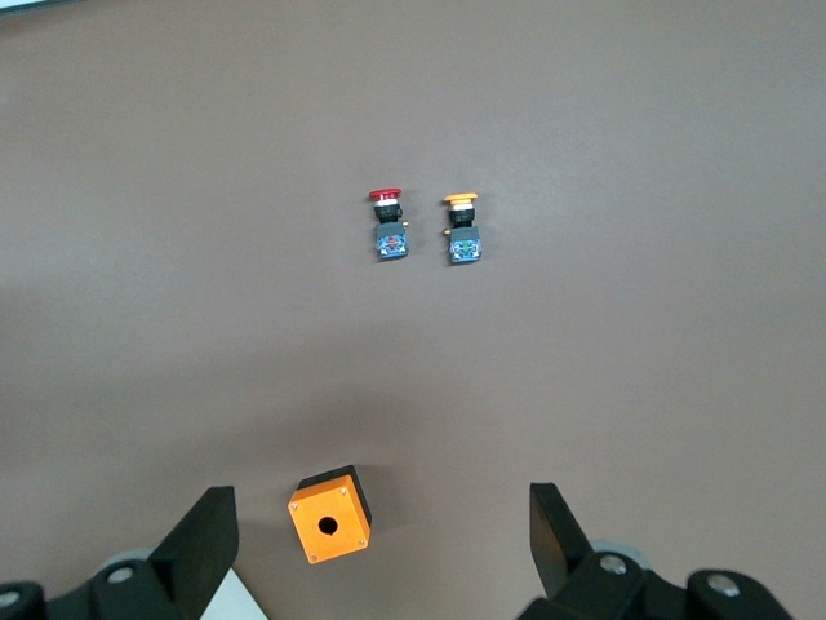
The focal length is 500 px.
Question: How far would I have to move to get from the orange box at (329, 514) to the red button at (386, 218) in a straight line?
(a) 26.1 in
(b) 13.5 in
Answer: (b)

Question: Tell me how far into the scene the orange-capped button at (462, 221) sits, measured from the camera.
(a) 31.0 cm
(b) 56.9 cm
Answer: (b)

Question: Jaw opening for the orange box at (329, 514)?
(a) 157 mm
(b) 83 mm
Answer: (b)

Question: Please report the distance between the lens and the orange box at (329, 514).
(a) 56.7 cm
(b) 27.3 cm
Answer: (a)

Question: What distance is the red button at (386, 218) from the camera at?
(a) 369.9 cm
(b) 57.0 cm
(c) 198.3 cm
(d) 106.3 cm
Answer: (b)

